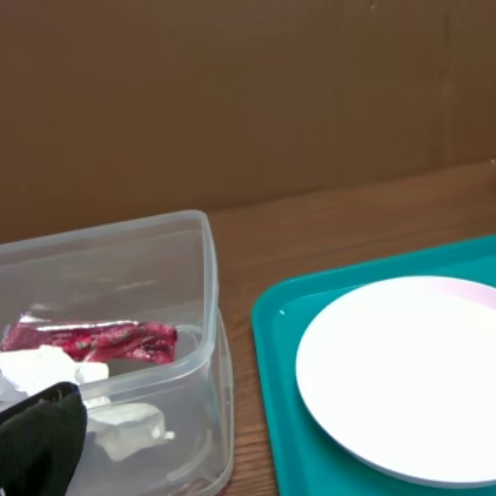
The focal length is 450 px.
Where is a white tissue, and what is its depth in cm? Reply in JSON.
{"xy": [26, 371], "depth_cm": 28.6}
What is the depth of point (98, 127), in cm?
53.4
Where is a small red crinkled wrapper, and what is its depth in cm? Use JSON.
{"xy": [97, 339], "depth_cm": 32.4}
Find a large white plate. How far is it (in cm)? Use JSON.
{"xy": [427, 350], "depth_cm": 33.1}
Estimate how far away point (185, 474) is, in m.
0.253
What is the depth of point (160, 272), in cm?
36.4
